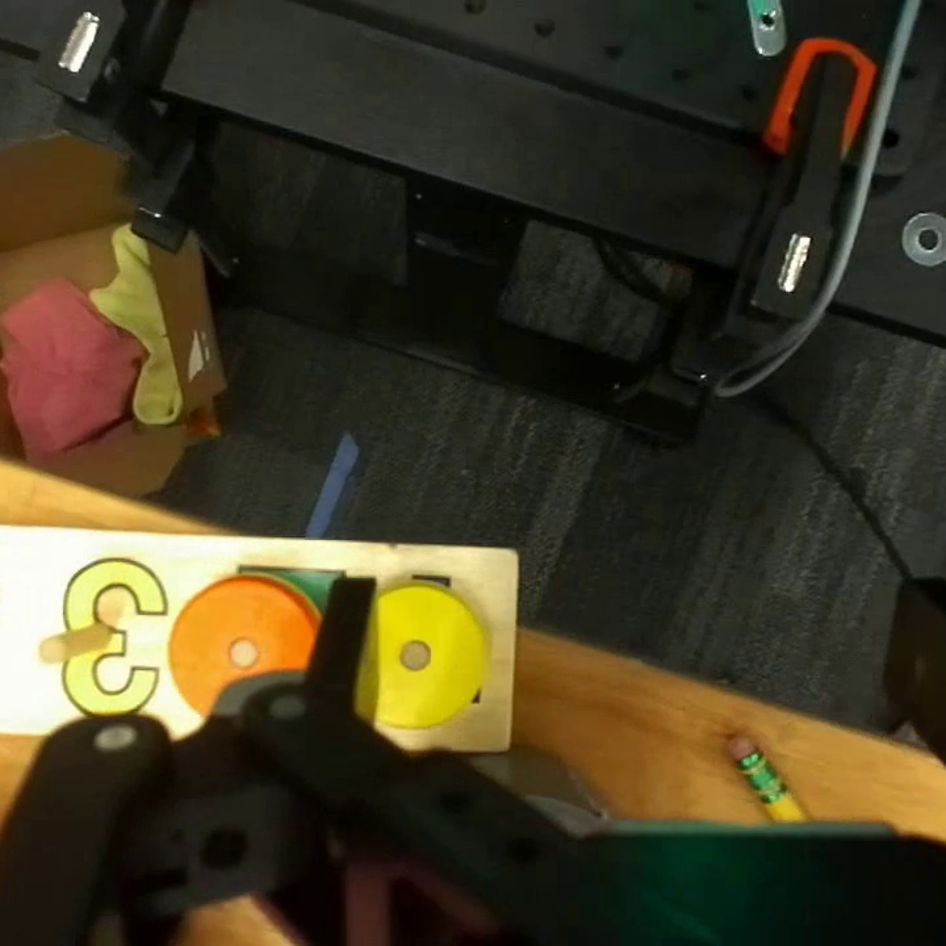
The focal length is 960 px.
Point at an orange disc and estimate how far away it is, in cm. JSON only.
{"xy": [245, 628], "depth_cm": 23.1}
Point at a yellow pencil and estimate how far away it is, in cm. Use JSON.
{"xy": [758, 764], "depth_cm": 25.8}
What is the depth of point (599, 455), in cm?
119.4
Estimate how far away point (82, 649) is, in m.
0.245
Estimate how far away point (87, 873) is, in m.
0.086
